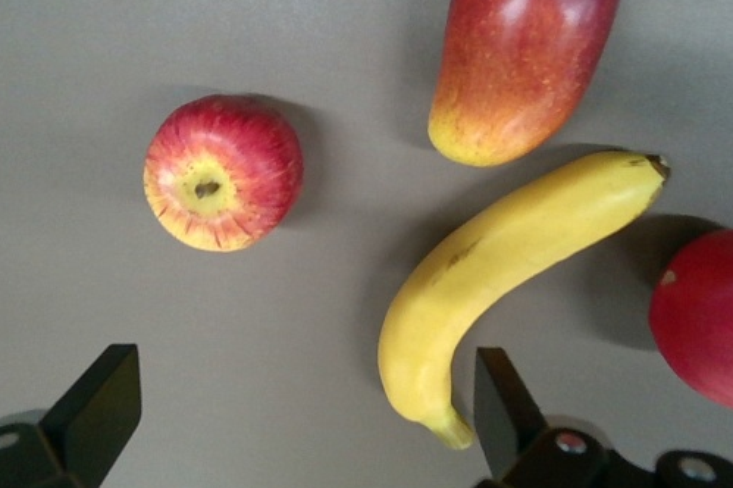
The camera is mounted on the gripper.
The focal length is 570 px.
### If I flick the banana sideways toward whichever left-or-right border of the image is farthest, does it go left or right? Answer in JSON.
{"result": "left"}

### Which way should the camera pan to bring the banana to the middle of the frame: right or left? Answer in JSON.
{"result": "right"}

